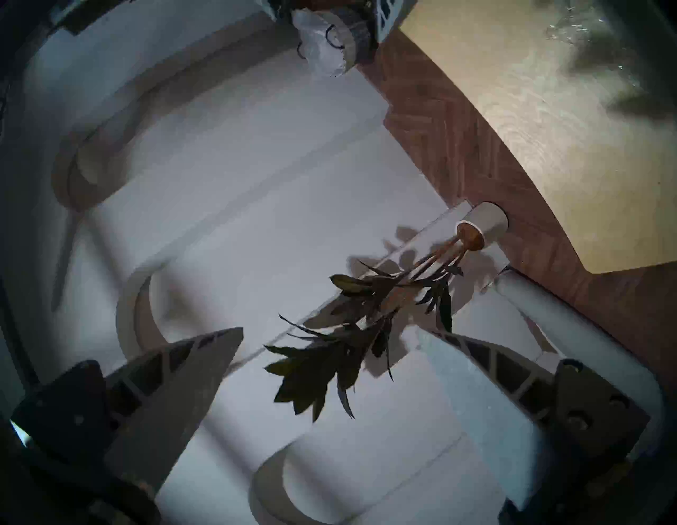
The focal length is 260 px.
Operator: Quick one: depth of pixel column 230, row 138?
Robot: Pixel column 230, row 138 sits about 1.49 metres away.
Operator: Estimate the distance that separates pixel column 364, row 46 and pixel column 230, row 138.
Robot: About 0.93 metres, straight-line.
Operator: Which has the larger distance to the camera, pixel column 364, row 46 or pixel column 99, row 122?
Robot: Pixel column 99, row 122 is the farther one.
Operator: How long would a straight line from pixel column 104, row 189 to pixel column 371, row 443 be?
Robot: Around 2.47 metres, point to point.
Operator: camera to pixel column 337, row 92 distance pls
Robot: Its depth is about 1.61 metres.
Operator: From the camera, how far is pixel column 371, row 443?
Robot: That's 1.50 metres.
